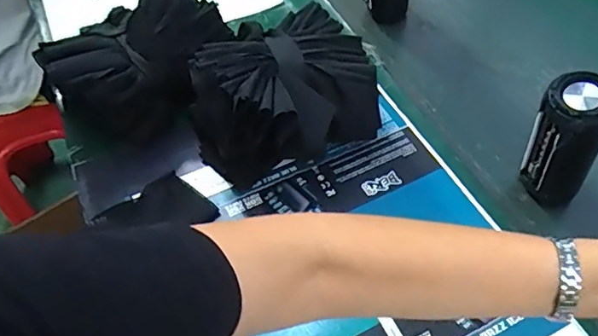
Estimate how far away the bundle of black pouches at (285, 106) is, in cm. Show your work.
Opposite edges: (192, 126), (369, 56)
Real span ≈ 21.2 cm
Apparent span = √((369 - 192)² + (126 - 56)²) = 190 px
Focal length ≈ 500 px
Distance = focal length × real span / apparent span = 500 × 21.2 / 190 = 55.8 cm
